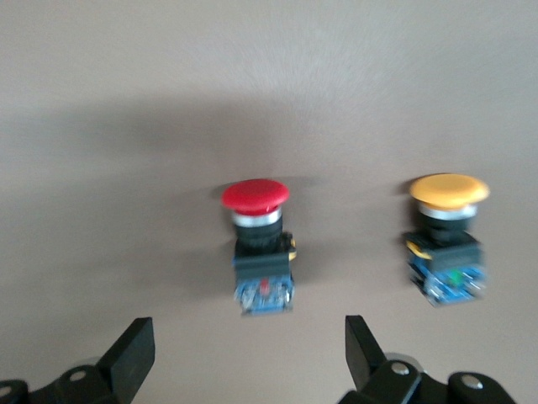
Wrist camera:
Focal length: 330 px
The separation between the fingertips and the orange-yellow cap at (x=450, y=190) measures 0.134 metres.
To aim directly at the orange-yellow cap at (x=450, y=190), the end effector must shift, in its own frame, up.
